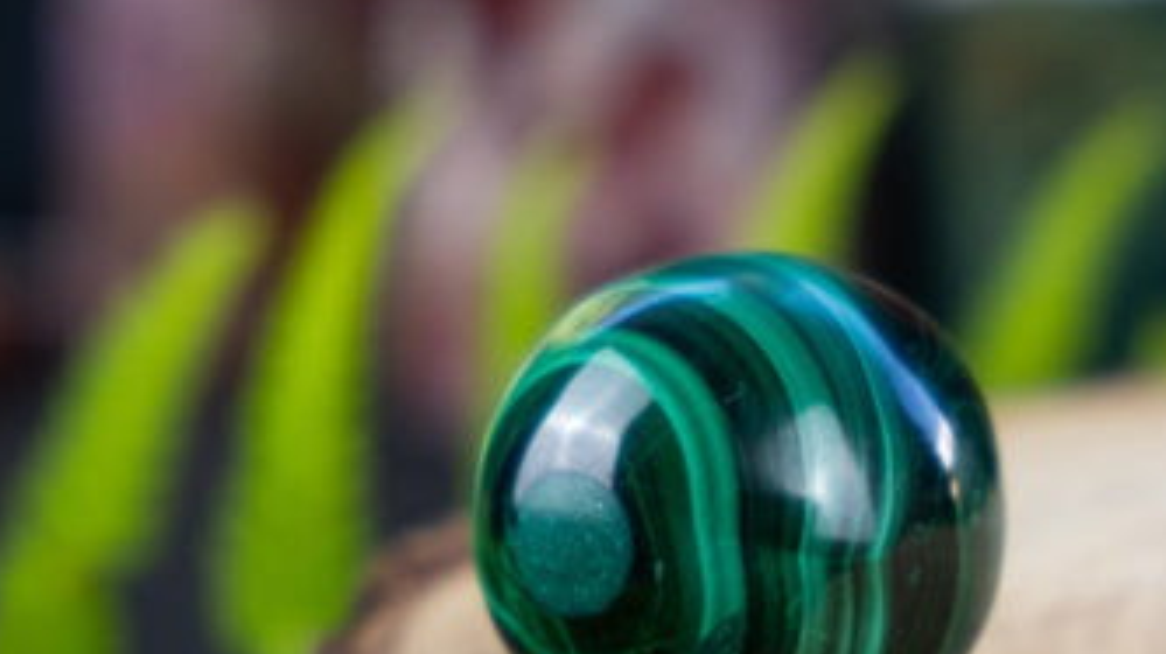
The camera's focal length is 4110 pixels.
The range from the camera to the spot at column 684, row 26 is 0.421 meters.
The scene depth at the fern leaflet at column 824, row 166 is 0.289 meters.
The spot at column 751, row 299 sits 0.192 meters from the camera.
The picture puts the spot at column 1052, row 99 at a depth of 0.399 meters.
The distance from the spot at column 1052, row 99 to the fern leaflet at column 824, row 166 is 0.114 meters.
